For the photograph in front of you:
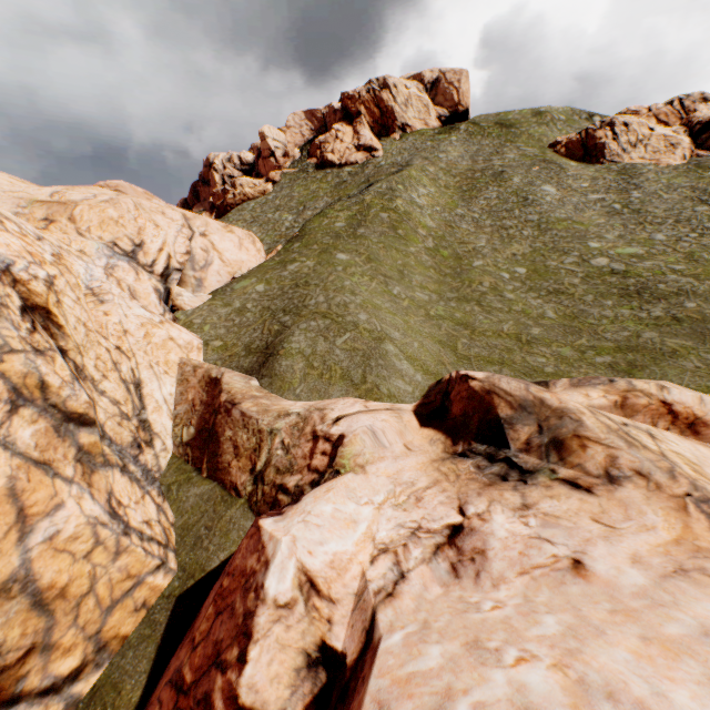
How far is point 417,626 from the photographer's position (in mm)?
6859

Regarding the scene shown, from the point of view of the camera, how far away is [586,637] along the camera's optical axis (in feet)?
17.6

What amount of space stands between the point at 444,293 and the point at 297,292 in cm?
1091

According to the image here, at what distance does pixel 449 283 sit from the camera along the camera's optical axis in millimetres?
28062

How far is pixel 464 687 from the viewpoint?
470 cm

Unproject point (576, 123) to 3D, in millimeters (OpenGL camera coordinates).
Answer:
(39588, 41374, -63500)

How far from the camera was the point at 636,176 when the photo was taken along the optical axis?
4028 centimetres

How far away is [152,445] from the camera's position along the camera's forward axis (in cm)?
1608

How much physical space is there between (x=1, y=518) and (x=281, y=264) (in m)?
24.0

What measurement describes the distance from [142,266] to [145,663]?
67.8 feet

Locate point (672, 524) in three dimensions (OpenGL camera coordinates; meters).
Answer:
(7.53, -4.01, -8.41)

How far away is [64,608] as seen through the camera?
9.25 metres

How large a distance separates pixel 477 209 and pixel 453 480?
119 ft

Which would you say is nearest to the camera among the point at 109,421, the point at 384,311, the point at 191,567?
the point at 191,567

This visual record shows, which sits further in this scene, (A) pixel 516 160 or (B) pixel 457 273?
(A) pixel 516 160

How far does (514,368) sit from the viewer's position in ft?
63.1

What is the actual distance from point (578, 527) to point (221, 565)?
1083 centimetres

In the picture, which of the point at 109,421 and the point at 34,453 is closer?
the point at 34,453

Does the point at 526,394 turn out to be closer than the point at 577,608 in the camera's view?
No

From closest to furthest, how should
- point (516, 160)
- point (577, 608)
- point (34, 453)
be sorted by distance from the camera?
point (577, 608) → point (34, 453) → point (516, 160)

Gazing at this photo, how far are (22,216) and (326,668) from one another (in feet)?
84.9

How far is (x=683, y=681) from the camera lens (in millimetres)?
4438

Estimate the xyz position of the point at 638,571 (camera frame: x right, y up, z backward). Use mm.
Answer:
(5495, -4205, -6883)
